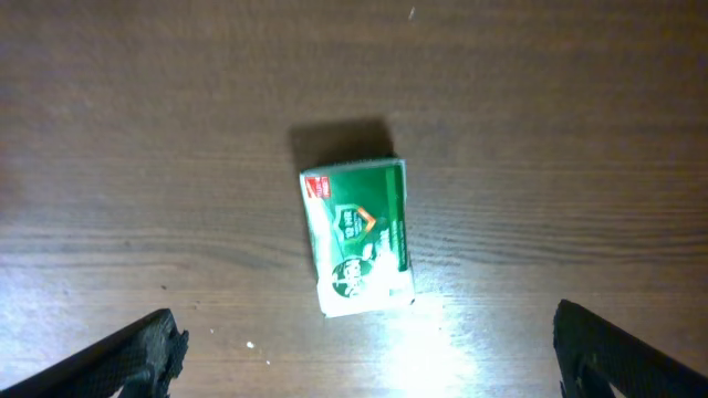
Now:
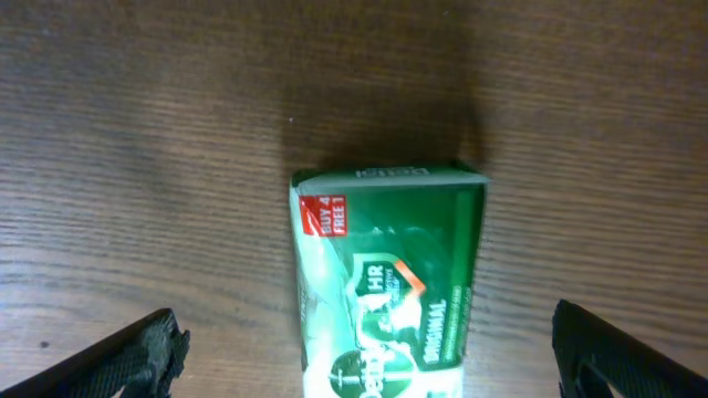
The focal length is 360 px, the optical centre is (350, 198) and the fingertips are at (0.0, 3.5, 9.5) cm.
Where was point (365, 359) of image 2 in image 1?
[349, 268]
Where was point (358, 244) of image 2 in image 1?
[337, 200]
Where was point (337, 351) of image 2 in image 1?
[333, 264]
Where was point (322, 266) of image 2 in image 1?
[319, 216]
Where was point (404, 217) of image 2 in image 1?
[359, 184]
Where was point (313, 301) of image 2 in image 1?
[317, 239]
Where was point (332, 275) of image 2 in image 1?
[325, 219]
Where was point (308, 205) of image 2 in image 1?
[309, 181]
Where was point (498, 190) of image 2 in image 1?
[422, 169]
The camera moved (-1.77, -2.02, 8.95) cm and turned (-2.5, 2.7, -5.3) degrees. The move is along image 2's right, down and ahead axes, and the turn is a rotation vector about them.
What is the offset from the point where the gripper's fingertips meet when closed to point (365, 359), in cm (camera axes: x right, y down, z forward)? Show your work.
Match in image 1: (349, 268)
Lens distortion: small
Corrected for the turn = (349, 268) rotated by (2.5, -2.7, 5.3) degrees = (326, 251)
Disparity in y = 251 - 359 = -108 px
Pixels from centre = 251 - 198 = 53 px
Depth = (focal length * move down - pixels from centre * move ahead) / disparity = (360 * (-2.02) - 53 * 8.95) / (-108) = (-727.2 - 474.35) / (-108) = -1201.55 / (-108) = 11.1 cm
Right of the camera = (x - centre x) * depth / focal length = (365 - 350) * 11.1 / 360 = 0.5 cm
Down from the camera = (y - centre y) * depth / focal length = (359 - 198) * 11.1 / 360 = 5.0 cm
From the fingertips = (right, down, depth) - fingertips = (0.5, 5.0, 11.1) - (0.0, 3.5, 9.5) = (0.5, 1.5, 1.6) cm
Would the fingertips close on that exact spot? no
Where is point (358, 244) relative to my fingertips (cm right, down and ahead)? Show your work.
Match in image 1: (337, 200)
Lens distortion: small
Corrected for the turn = (337, 200) rotated by (2.5, -2.7, 5.3) degrees = (321, 182)
Disparity in y = 182 - 244 = -62 px
Pixels from centre = 182 - 198 = -16 px
Depth = (focal length * move down - pixels from centre * move ahead) / disparity = (360 * (-2.02) - (-16) * 8.95) / (-62) = (-727.2 - (-143.2)) / (-62) = -584 / (-62) = 9.4 cm
Right of the camera = (x - centre x) * depth / focal length = (358 - 350) * 9.4 / 360 = 0.2 cm
Down from the camera = (y - centre y) * depth / focal length = (244 - 198) * 9.4 / 360 = 1.2 cm
From the fingertips = (right, down, depth) - fingertips = (0.2, 1.2, 9.4) - (0.0, 3.5, 9.5) = (0.2, -2.3, -0.1) cm
Would the fingertips close on that exact spot? no
